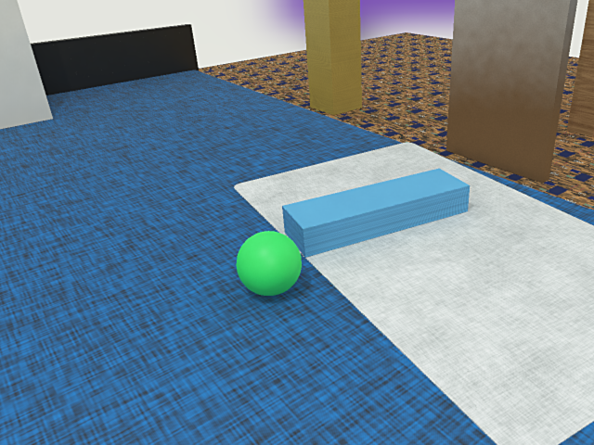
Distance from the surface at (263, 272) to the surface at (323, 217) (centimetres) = 12.9
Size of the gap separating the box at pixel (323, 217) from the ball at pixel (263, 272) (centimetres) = 3.4
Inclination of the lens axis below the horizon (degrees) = 28
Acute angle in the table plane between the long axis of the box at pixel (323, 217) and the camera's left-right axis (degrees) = 22
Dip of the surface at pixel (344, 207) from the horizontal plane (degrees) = 0
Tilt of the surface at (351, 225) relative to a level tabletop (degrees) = 90
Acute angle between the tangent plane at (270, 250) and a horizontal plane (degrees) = 37
